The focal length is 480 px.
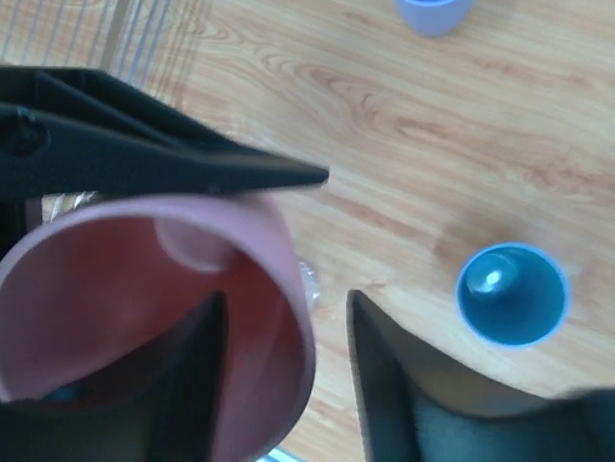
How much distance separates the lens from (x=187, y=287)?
0.607 ft

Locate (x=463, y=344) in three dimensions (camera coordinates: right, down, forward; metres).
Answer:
(0.151, 0.109, 0.469)

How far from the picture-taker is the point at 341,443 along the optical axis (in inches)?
19.71

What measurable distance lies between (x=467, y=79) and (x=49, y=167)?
0.439 meters

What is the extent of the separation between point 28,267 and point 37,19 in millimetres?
587

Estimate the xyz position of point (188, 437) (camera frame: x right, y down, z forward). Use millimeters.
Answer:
(-22, 38, 88)

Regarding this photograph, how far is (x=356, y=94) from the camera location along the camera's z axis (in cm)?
48.5

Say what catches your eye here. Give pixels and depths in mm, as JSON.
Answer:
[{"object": "pink cup", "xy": [123, 298], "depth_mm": 164}, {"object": "blue cup", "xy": [511, 295], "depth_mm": 454}]

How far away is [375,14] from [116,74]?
29.8cm

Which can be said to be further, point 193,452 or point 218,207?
point 218,207

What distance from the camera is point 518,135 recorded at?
1.480 feet

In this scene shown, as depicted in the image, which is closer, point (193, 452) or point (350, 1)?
point (193, 452)

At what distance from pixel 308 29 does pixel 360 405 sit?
1.275 ft

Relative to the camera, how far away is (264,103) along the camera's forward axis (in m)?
0.508

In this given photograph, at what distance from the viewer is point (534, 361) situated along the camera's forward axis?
1.490 feet

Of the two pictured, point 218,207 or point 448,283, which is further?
point 448,283

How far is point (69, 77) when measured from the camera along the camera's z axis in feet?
0.430

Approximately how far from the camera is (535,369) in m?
0.454
